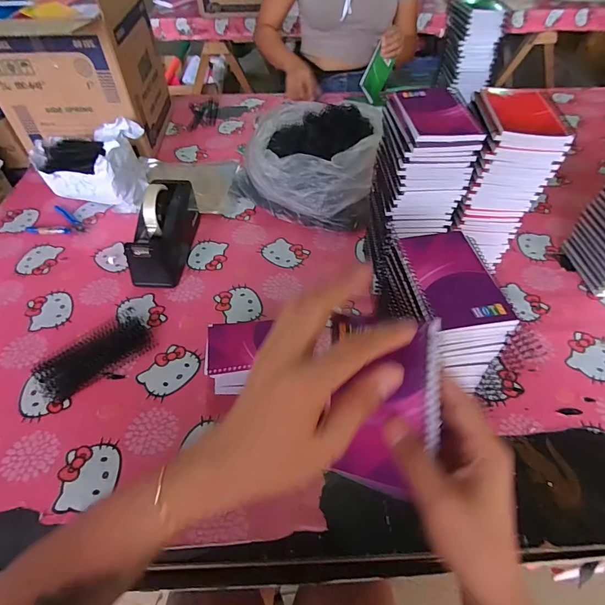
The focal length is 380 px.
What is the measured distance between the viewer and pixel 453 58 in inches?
39.09

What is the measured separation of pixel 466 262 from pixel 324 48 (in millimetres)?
1093

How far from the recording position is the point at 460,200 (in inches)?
20.29

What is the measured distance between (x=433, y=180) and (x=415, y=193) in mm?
27

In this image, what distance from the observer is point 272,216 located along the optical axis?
0.794 metres

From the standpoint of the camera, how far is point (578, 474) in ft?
1.545

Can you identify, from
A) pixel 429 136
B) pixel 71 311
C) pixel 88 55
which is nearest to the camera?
pixel 429 136

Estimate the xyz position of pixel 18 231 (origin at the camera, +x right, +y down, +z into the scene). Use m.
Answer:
(-0.592, -0.147, 0.785)

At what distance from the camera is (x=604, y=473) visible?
0.474 metres

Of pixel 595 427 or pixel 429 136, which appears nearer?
pixel 429 136

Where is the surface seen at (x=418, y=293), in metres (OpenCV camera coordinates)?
(0.115, -0.008, 0.373)

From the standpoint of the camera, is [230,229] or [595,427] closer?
[595,427]

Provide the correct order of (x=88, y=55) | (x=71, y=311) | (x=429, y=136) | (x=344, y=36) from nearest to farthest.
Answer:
(x=429, y=136) < (x=71, y=311) < (x=88, y=55) < (x=344, y=36)

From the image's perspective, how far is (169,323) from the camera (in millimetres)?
623

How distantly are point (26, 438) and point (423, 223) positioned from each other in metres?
0.615

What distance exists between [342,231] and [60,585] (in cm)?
65.3

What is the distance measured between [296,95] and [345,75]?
20.4 centimetres

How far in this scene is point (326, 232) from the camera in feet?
2.497

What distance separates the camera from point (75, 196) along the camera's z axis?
0.801m

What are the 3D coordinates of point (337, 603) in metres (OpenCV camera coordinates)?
(0.056, 0.477, 0.597)

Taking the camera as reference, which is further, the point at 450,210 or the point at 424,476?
the point at 450,210

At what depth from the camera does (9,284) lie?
687 millimetres

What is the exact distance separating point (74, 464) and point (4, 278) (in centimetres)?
42.7
